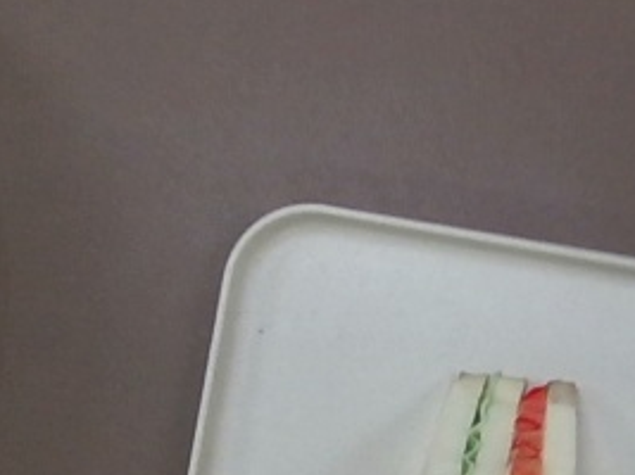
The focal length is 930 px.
The point at (493, 48) sits 0.375 m from the camera.
When the point at (407, 457) and the point at (8, 36) are compared by camera distance, the farther is the point at (8, 36).
The vector from the point at (400, 302) to the point at (407, 457) has a length of 0.061 m.
Along the camera's viewing axis, the point at (48, 390) is 0.383 m out.
The camera sees the point at (400, 302) at a depth of 0.364 m.
The point at (595, 233) has a depth from the camera of 0.356 m.
In this image, the depth of the point at (571, 119) is roughly 0.365 m.
